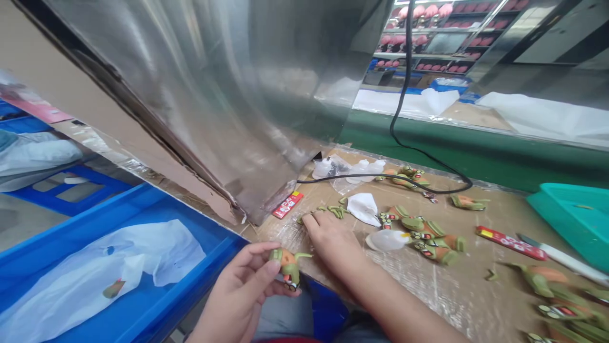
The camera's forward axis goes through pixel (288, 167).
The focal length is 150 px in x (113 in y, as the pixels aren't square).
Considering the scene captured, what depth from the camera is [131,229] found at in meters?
0.481

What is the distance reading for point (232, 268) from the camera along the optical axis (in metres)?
0.177

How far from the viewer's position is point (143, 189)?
531mm

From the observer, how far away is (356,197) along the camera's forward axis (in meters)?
0.336

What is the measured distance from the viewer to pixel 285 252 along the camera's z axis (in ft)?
0.604

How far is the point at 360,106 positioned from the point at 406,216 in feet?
2.267

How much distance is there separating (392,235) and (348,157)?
294 millimetres

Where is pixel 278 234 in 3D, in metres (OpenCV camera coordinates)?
(-0.019, 0.172, 0.290)

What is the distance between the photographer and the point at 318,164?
36.0 cm

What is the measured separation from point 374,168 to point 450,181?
23.8 cm

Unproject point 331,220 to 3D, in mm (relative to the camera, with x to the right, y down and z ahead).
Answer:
(73, 117, 248)

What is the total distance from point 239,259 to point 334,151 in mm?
420

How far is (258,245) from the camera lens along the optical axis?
0.196 m

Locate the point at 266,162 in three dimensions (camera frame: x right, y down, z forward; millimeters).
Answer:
(-62, -19, 417)

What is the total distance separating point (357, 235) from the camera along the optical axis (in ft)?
0.954

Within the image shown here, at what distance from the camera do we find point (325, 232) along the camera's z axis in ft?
0.741
